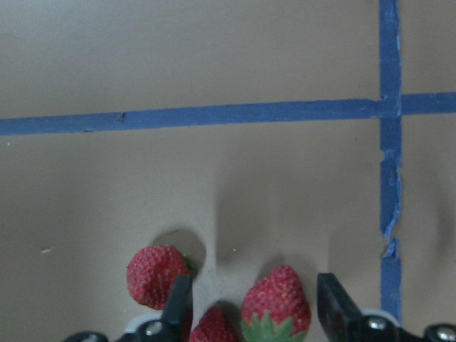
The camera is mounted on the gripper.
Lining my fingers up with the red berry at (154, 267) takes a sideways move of 48 mm left.
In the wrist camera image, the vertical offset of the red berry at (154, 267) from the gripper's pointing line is 12 mm up.
